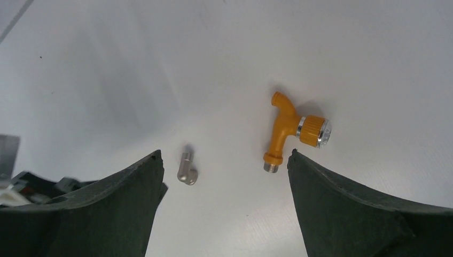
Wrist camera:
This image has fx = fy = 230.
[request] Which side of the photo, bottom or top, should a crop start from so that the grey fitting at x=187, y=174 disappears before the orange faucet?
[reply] Bottom.
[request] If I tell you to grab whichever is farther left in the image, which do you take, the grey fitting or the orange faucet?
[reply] The grey fitting.
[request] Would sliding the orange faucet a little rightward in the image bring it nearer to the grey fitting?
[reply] No.
